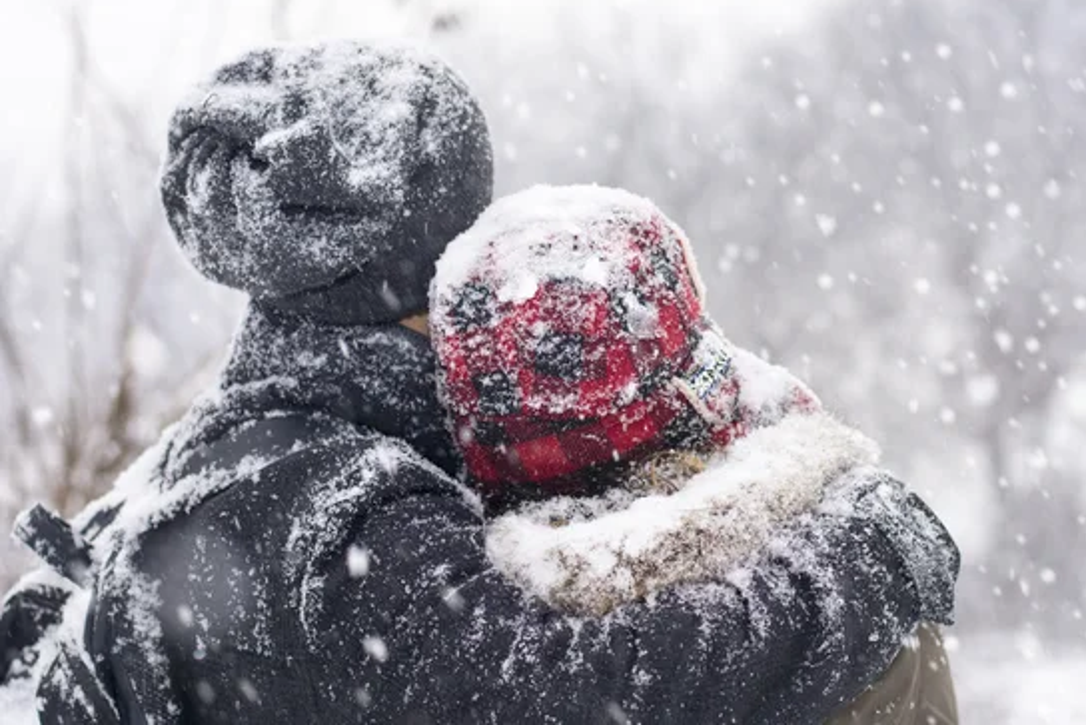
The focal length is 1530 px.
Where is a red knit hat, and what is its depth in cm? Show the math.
Pixel: (581, 340)
Endpoints: (438, 276), (817, 404)
Apparent size = sqrt((817 - 438)^2 + (404 - 276)^2) = 400 px
True size ≈ 26.9 cm
Distance = focal length * true size / apparent size = 1530 * 26.9 / 400 = 102.9 cm
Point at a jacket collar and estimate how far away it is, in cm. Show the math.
Pixel: (326, 384)
Endpoints: (220, 378), (436, 392)
Apparent size = sqrt((436 - 220)^2 + (392 - 378)^2) = 216 px
True size ≈ 15.1 cm
Distance = focal length * true size / apparent size = 1530 * 15.1 / 216 = 107.0 cm
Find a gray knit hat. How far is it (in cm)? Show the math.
Pixel: (326, 178)
Endpoints: (162, 194), (490, 158)
Apparent size = sqrt((490 - 162)^2 + (194 - 158)^2) = 330 px
True size ≈ 22.8 cm
Distance = focal length * true size / apparent size = 1530 * 22.8 / 330 = 105.7 cm
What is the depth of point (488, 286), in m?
1.02
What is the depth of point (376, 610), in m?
0.94
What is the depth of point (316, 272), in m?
1.04
